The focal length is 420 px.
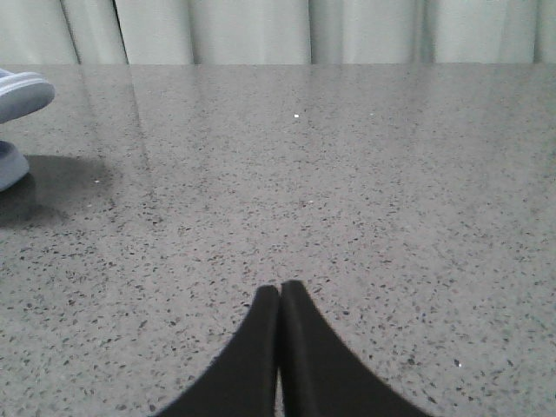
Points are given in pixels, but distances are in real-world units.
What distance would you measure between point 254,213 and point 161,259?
6.5cm

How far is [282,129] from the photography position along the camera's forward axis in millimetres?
389

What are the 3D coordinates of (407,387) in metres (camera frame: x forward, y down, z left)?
(0.162, 0.071, -0.047)

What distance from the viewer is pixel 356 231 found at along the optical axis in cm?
24.8

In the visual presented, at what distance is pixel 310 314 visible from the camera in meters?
0.094

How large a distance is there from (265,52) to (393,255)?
1.473 ft

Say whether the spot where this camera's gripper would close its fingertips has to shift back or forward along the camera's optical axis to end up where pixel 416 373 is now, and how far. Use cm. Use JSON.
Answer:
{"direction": "forward", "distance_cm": 4.9}

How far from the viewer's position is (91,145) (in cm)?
36.8

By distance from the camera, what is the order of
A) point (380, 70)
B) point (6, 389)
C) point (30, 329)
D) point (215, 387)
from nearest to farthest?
point (215, 387), point (6, 389), point (30, 329), point (380, 70)

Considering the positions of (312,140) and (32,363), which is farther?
(312,140)

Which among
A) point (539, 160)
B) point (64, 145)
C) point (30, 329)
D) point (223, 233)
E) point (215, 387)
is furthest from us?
point (64, 145)

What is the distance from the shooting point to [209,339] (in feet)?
0.604

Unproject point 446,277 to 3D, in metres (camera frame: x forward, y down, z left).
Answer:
(0.213, 0.039, -0.082)

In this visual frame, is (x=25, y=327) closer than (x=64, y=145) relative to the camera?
Yes

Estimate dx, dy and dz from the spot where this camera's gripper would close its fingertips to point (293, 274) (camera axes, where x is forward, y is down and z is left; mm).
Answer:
(101, 7, -5)

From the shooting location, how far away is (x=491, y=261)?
22.2 cm

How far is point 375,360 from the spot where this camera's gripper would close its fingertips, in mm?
74

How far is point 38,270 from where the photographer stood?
0.745 feet

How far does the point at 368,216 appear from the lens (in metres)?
0.261

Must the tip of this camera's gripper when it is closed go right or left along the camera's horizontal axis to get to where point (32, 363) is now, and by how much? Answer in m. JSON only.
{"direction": "left", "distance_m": 0.103}

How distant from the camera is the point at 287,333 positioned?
0.088 m

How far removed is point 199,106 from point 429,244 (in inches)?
11.82

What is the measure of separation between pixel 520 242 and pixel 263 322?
0.198 m

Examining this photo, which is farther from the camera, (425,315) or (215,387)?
(425,315)

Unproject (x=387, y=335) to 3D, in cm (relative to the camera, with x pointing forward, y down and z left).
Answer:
(18.3, 5.8, -4.5)

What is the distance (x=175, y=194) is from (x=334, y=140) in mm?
147

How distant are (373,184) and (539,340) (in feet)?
0.468
